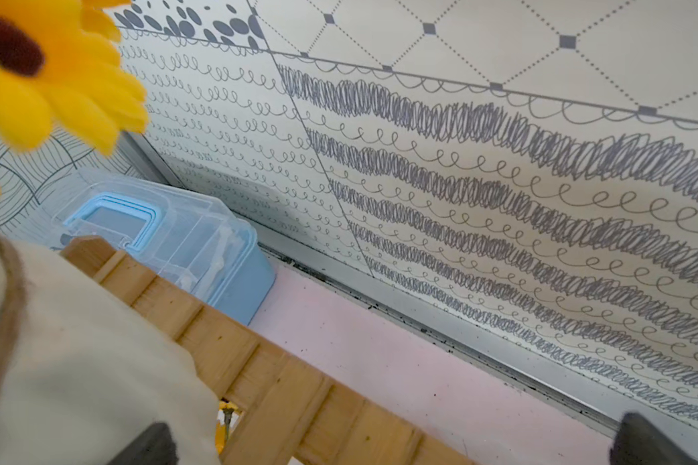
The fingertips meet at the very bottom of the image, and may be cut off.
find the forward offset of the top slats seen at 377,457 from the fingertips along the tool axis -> The remaining forward travel before the fingers are even with the top slats seen at 377,457 is 1.4 centimeters.
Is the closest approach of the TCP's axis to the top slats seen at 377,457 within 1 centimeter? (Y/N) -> N
